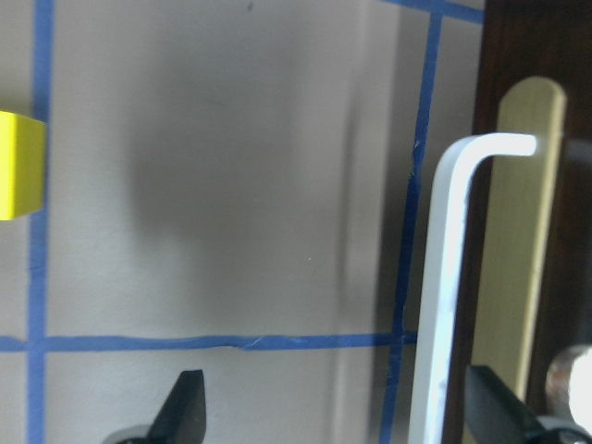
Relative to the jaws and in their own frame, the white handle is 2.2 inches right, 3.2 inches up and 1.2 inches forward.
